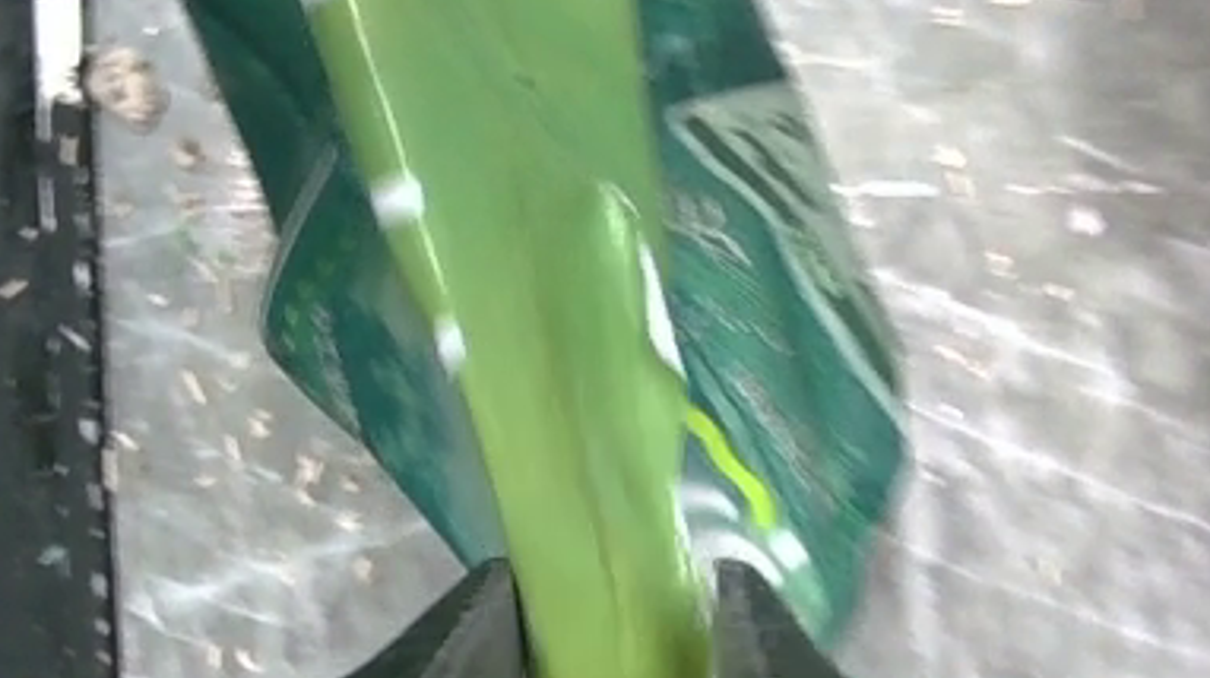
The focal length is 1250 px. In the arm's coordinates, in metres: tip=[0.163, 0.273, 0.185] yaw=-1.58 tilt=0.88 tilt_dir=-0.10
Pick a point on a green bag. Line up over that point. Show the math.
Green bag: at (568, 286)
Spot straight below the gripper: (615, 594)
Offset right in the image ~ -0.006 m
Offset up in the image ~ 0.036 m
Image right, in the arm's axes = (cos(yaw), sin(yaw)) = (cos(-1.58), sin(-1.58)) = (-0.009, -1.000)
Image up, in the arm's axes = (-sin(yaw), cos(yaw)) = (1.000, -0.009)
Move = offset right * image right + offset up * image up = -0.006 * (-0.009, -1.000) + 0.036 * (1.000, -0.009) = (0.036, 0.006) m
Goal = tip + move = (0.163, 0.273) + (0.036, 0.006) = (0.199, 0.279) m
Length of the move = sqrt(0.036**2 + 0.006**2) = 0.036 m
Lined up to begin with (within 0.02 m)? 0.036 >= 0.02, so no
